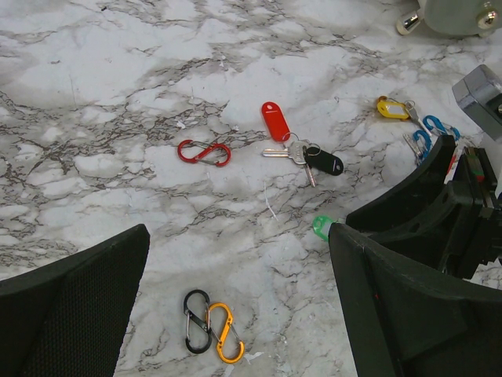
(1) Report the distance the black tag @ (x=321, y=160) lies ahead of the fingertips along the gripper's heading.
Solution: approx. 15.5 cm
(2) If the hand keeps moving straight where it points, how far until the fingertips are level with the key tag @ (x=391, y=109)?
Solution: approx. 22.6 cm
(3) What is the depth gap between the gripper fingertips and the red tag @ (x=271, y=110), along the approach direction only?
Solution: approx. 19.7 cm
